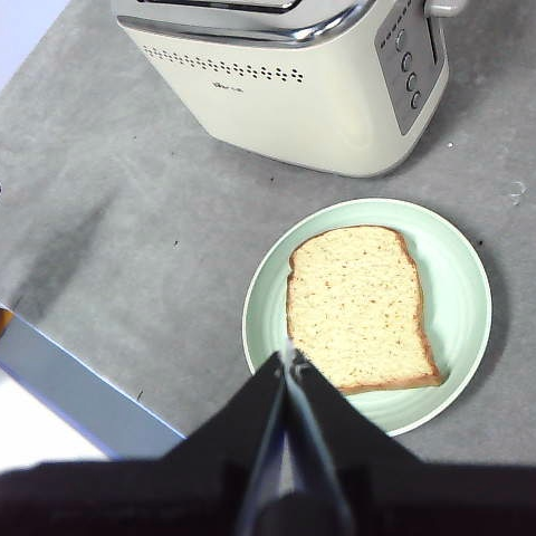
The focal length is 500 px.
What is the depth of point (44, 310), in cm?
56.8
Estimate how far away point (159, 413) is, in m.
0.46
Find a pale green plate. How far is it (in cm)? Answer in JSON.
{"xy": [453, 279], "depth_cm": 40.0}
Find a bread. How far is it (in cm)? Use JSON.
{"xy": [354, 295], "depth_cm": 41.0}
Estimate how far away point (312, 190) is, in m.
0.50
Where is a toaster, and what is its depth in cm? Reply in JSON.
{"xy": [317, 84], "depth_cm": 35.9}
